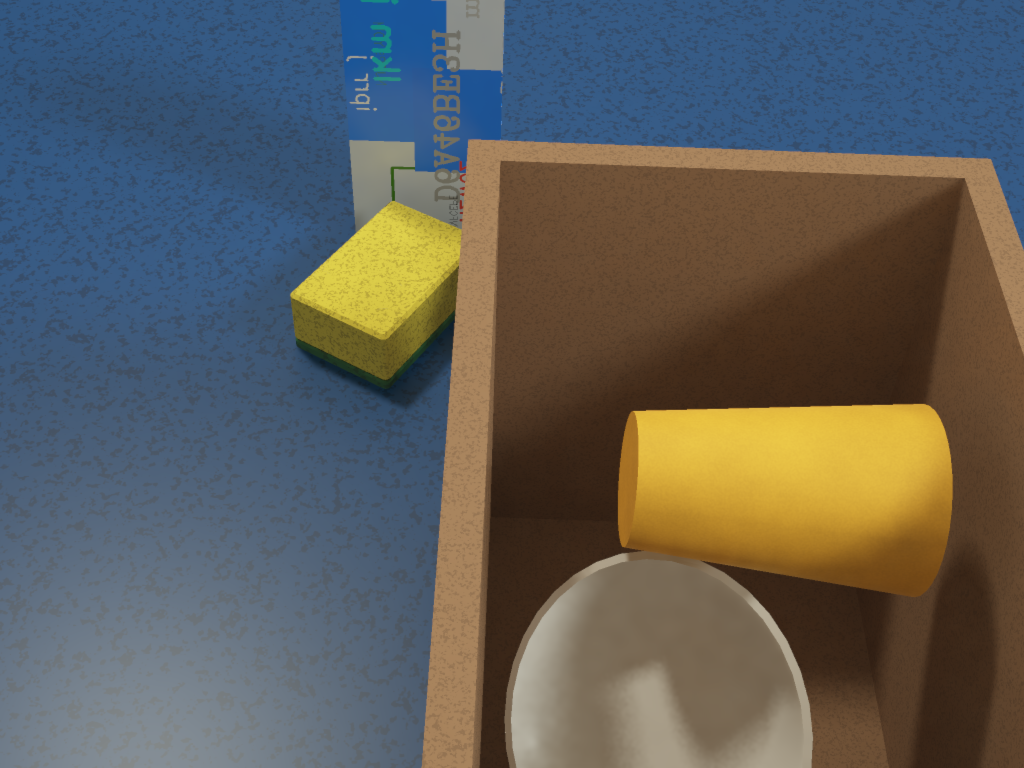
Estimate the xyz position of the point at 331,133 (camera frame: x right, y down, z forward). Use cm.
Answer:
(-11.7, -16.3, 88.4)

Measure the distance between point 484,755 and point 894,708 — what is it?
175 millimetres

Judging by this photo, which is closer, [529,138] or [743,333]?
[743,333]

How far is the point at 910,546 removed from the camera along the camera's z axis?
0.446m

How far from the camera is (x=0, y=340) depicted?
746 mm

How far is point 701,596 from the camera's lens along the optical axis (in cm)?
48.6

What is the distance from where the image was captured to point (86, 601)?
0.631 metres

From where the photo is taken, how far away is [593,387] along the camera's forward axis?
0.600 m

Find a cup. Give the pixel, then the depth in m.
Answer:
(793, 491), 0.445 m

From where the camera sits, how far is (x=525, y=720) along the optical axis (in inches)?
20.05

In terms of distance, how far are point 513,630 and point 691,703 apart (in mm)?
145

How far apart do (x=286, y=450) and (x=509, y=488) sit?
124mm

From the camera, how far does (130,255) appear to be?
797mm

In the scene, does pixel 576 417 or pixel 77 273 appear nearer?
pixel 576 417

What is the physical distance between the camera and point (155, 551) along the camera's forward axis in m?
0.652

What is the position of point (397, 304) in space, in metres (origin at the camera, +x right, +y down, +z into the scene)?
(-0.060, -0.042, 0.717)

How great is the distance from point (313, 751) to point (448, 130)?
34.9 cm

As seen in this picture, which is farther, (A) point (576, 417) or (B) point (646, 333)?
(A) point (576, 417)
